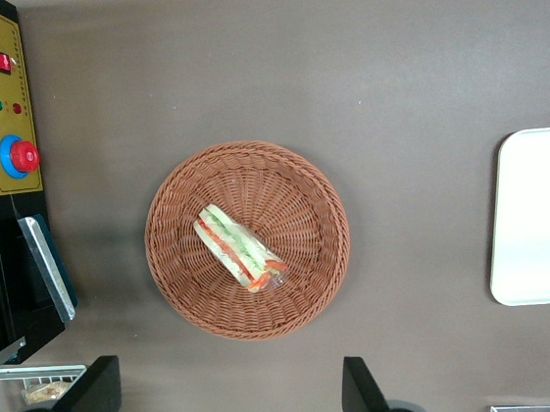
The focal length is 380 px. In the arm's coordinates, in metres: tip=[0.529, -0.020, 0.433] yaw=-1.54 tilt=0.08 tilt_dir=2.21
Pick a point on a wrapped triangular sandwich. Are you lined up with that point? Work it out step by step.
Wrapped triangular sandwich: at (238, 246)
Where the gripper would land: (271, 216)
Offset right in the picture ≈ -0.041 m
Offset up in the picture ≈ -0.029 m
Picture right, in the arm's axes = (cos(yaw), sin(yaw)) = (cos(-1.54), sin(-1.54)) = (0.031, -1.000)
Picture up, in the arm's axes = (-sin(yaw), cos(yaw)) = (1.000, 0.031)
Move = offset right × picture right + offset up × picture up = -0.041 × (0.031, -1.000) + (-0.029) × (1.000, 0.031) = (-0.030, 0.040) m
New position = tip + move = (0.529, -0.020) + (-0.030, 0.040) = (0.499, 0.020) m
Distance to move = √((-0.030)² + 0.040²) = 0.050 m
Lined up (within 0.02 m)? 0.050 ≥ 0.02, so no
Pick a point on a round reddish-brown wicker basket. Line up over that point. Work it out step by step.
Round reddish-brown wicker basket: at (182, 285)
Where the gripper would land: (271, 216)
Offset right in the picture ≈ -0.137 m
Offset up in the picture ≈ -0.106 m
Picture right, in the arm's axes = (cos(yaw), sin(yaw)) = (cos(-1.54), sin(-1.54)) = (0.031, -1.000)
Picture up, in the arm's axes = (-sin(yaw), cos(yaw)) = (1.000, 0.031)
Move = offset right × picture right + offset up × picture up = -0.137 × (0.031, -1.000) + (-0.106) × (1.000, 0.031) = (-0.110, 0.134) m
New position = tip + move = (0.529, -0.020) + (-0.110, 0.134) = (0.419, 0.114) m
Distance to move = √((-0.110)² + 0.134²) = 0.173 m
Already lined up (within 0.02 m)? 0.173 ≥ 0.02, so no
